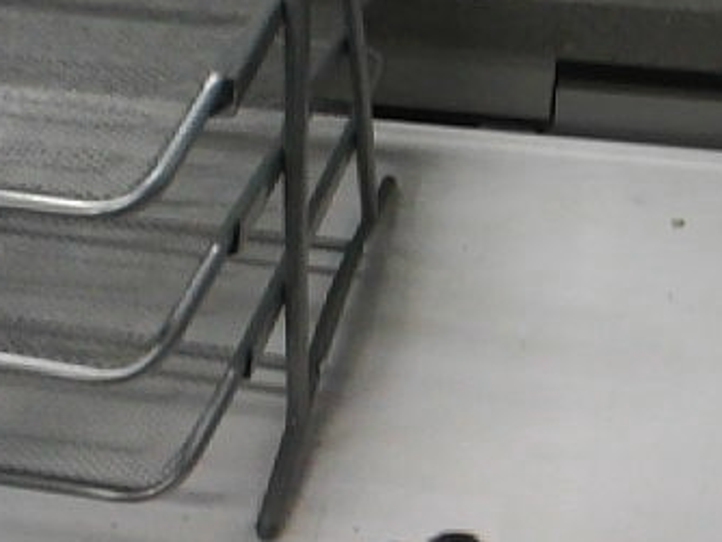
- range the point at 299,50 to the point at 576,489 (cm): 22
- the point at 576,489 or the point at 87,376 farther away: point at 576,489
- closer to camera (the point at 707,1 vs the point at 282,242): point at 282,242
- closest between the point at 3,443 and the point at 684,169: point at 3,443
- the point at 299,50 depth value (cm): 41
